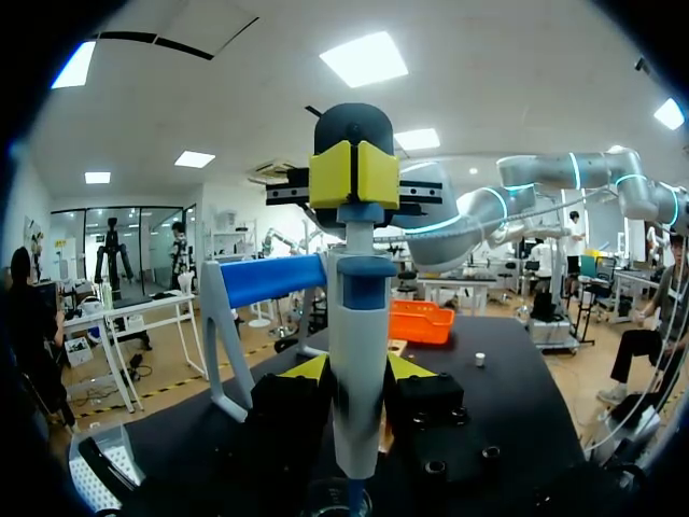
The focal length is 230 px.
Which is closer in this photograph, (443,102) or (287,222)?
(443,102)

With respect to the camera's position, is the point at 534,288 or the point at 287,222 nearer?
the point at 534,288

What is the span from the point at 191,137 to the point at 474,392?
11.754ft

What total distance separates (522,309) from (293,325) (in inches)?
136.29

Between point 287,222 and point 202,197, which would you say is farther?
point 287,222

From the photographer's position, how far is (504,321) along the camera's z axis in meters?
0.713

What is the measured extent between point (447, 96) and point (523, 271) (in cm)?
316.1

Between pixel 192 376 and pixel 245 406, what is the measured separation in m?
1.827

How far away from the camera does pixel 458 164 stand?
3.562 meters

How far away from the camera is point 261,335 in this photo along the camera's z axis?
258.0 cm

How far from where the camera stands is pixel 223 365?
5.773 ft

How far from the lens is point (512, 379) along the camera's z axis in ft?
1.201

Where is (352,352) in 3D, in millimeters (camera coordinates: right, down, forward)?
(-1, 34, 88)

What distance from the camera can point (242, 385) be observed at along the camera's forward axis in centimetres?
26.0

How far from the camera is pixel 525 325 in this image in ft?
6.072

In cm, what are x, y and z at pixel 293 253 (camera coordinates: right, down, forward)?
(-83.4, -21.4, 300.4)

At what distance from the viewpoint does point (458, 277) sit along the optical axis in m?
1.823
